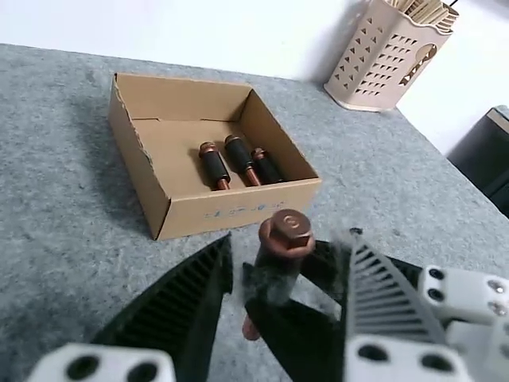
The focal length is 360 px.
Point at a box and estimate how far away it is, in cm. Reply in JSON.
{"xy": [161, 118], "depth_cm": 37.7}
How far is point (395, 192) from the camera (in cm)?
45.6
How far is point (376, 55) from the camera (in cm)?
51.9
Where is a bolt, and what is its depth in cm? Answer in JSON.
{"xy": [290, 226], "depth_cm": 12.2}
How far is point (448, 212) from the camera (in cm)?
47.1
